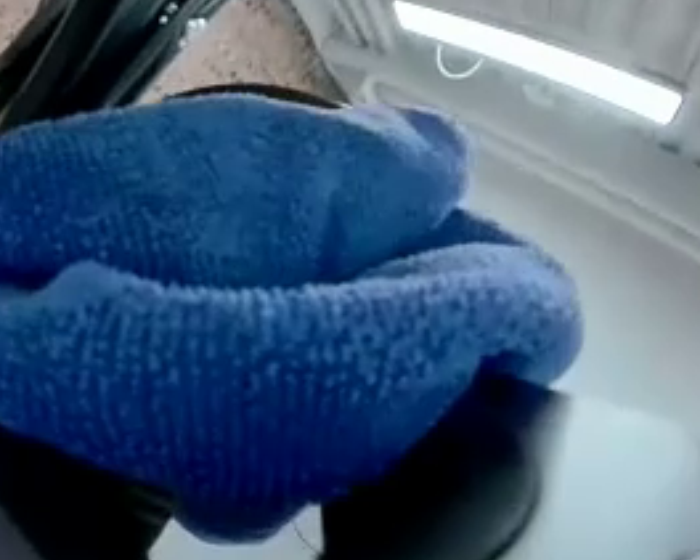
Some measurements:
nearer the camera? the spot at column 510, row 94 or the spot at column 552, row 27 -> spot at column 552, row 27
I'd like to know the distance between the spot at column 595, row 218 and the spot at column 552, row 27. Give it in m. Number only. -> 1.26
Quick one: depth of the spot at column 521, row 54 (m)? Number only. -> 1.30
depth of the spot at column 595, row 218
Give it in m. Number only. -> 2.51
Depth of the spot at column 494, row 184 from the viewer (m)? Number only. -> 2.72
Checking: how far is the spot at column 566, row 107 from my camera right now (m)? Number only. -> 2.03
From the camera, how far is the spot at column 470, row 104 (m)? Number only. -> 2.13
